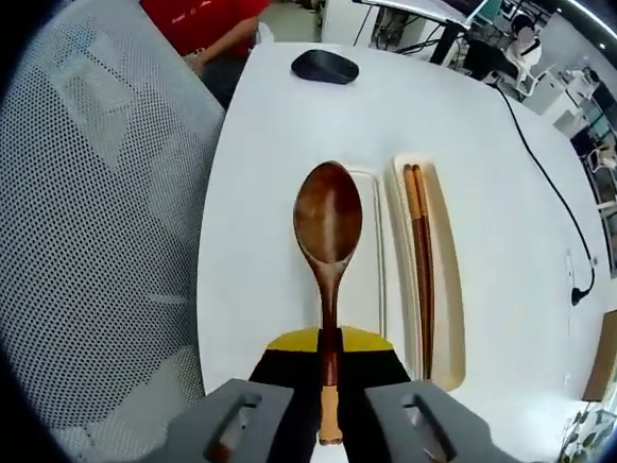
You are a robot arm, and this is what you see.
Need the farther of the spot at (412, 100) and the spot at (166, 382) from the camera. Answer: spot at (412, 100)
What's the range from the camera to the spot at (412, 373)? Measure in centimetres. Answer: 15.9
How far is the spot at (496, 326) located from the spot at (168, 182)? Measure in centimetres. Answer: 38.7
